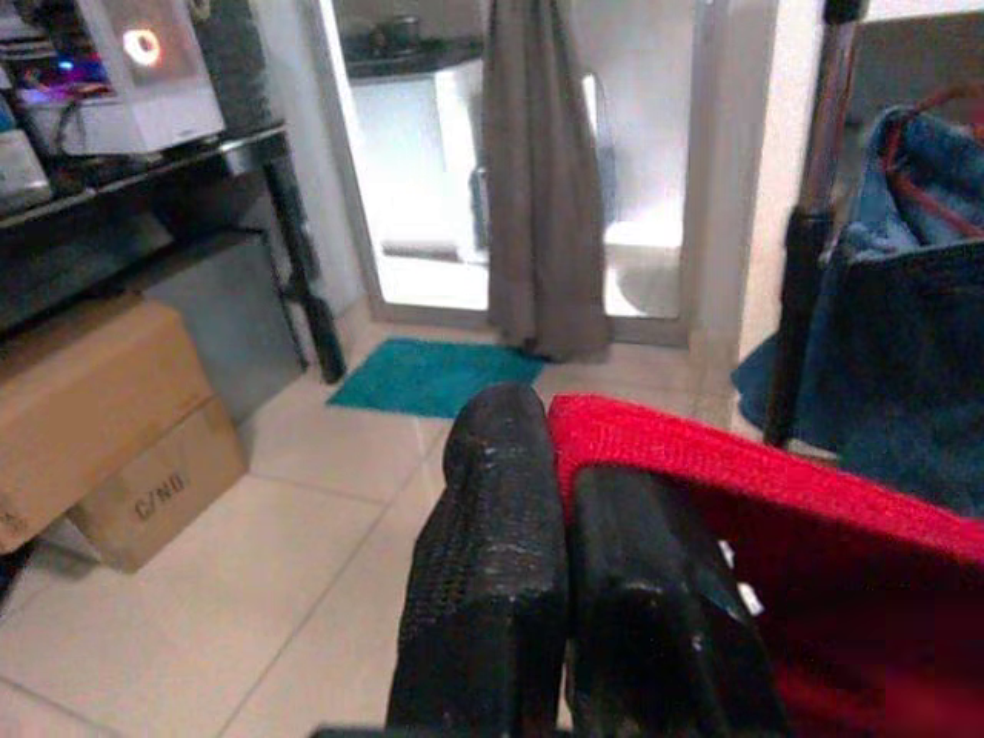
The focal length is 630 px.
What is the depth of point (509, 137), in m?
1.310
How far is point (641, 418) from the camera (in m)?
0.078
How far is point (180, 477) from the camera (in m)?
1.290
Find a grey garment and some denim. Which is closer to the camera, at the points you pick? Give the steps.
Grey garment: at (545, 188), depth ≈ 134.6 cm
Denim: at (894, 372), depth ≈ 49.4 cm
Compare the depths: 49.4 < 134.6
Closer: denim
